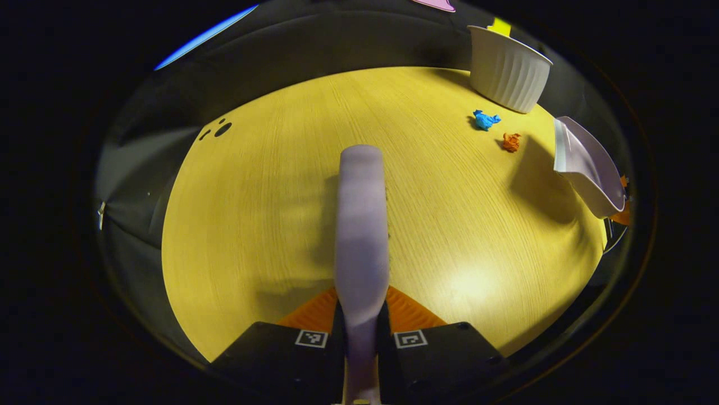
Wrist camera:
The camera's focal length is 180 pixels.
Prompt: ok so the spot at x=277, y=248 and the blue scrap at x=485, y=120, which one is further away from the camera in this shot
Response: The blue scrap at x=485, y=120.

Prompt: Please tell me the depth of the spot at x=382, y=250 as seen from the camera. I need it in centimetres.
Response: 11.5 centimetres.

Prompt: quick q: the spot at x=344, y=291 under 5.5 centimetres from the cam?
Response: No.

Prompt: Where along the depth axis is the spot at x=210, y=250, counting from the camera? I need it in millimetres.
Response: 170 millimetres.

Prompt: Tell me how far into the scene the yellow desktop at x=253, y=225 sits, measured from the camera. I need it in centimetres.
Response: 18.0 centimetres.

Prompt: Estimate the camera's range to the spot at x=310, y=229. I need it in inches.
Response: 6.8 inches.

